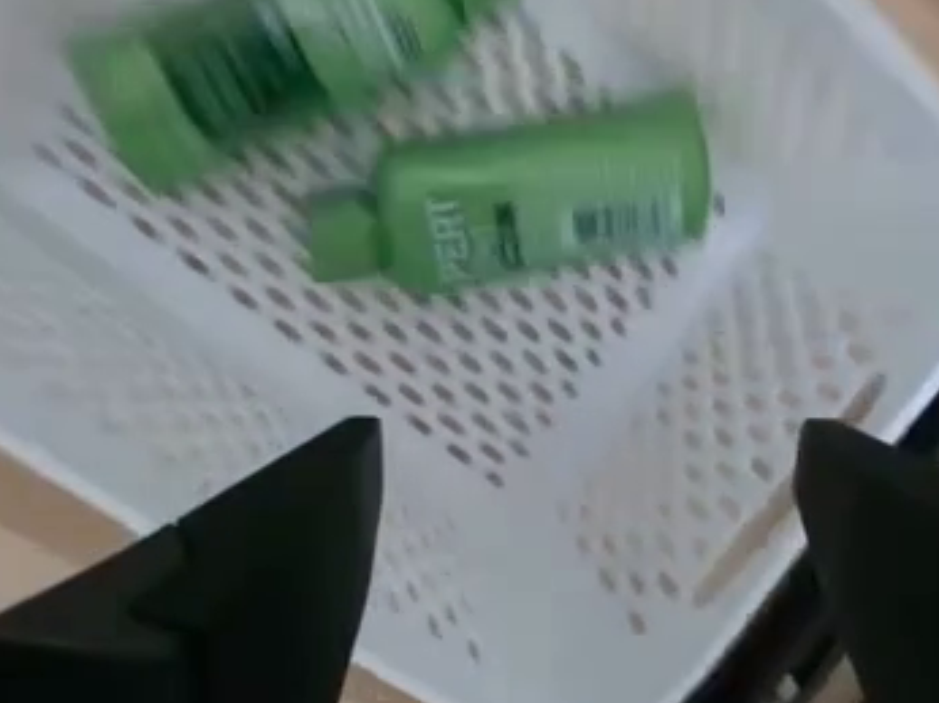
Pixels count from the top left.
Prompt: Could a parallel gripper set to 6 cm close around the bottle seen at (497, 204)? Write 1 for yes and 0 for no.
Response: 1

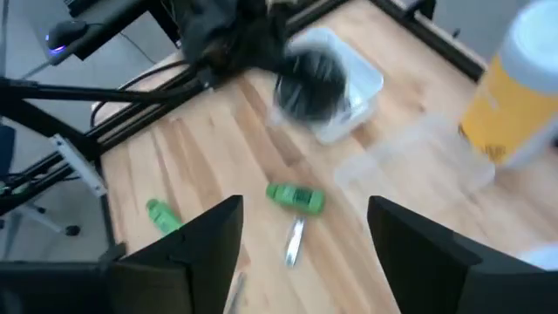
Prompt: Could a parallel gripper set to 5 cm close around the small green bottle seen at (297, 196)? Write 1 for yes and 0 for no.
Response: 1

